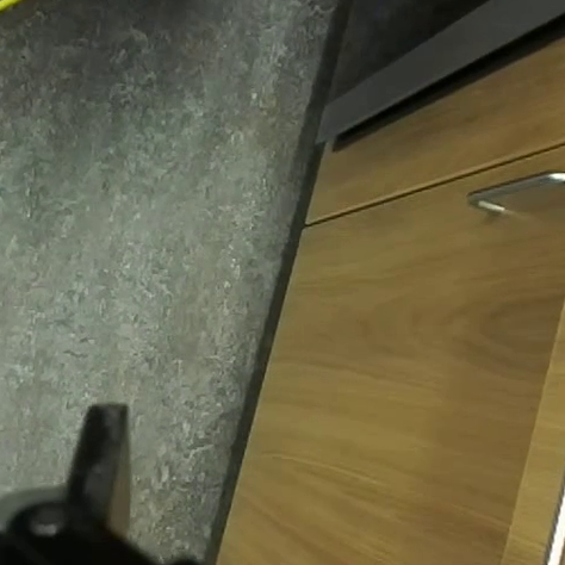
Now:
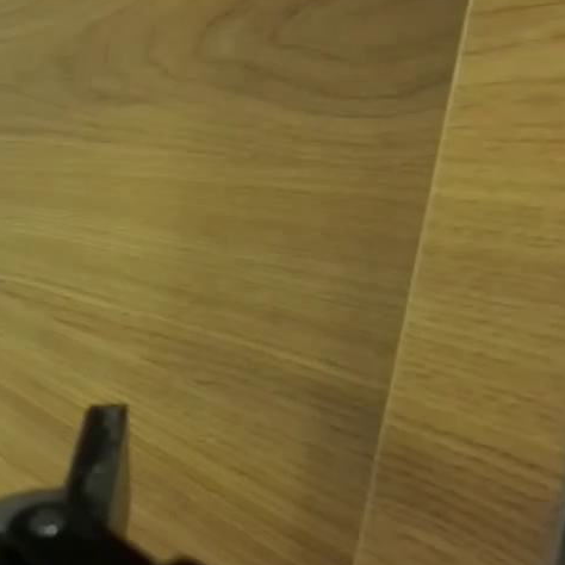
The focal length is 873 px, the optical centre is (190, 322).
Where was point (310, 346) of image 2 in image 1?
[489, 507]
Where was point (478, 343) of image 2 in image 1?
[549, 497]
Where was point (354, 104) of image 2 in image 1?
[519, 372]
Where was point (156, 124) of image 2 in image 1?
[415, 371]
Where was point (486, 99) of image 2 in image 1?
[560, 380]
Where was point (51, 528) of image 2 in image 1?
on the gripper
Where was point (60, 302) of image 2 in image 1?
[346, 479]
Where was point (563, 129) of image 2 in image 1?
out of view
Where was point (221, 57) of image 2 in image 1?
[454, 336]
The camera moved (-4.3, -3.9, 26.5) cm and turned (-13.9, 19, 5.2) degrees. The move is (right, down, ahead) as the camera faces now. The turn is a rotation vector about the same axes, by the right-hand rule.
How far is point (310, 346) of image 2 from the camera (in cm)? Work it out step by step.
Match in image 1: (489, 507)
Lens distortion: small
Corrected for the turn = (489, 507) rotated by (13.9, -19, -5.2) degrees = (190, 274)
Disparity in x = 190 - 310 = -120 px
Pixels from centre = 190 - 190 = 0 px
Depth = (focal length · move right - pixels from centre · move ahead) / disparity = (873 · (-4.3) - 0 · 26.5) / (-120) = (-3753.9 - 0) / (-120) = -3753.9 / (-120) = 31.3 cm
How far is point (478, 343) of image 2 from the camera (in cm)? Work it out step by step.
Match in image 1: (549, 497)
Lens distortion: small
Corrected for the turn = (549, 497) rotated by (13.9, -19, -5.2) degrees = (241, 259)
Disparity in x = 241 - 478 = -237 px
Pixels from centre = 241 - 190 = 51 px
Depth = (focal length · move right - pixels from centre · move ahead) / disparity = (873 · (-4.3) - 51 · 26.5) / (-237) = (-3753.9 - 1351.5) / (-237) = -5105.4 / (-237) = 21.5 cm
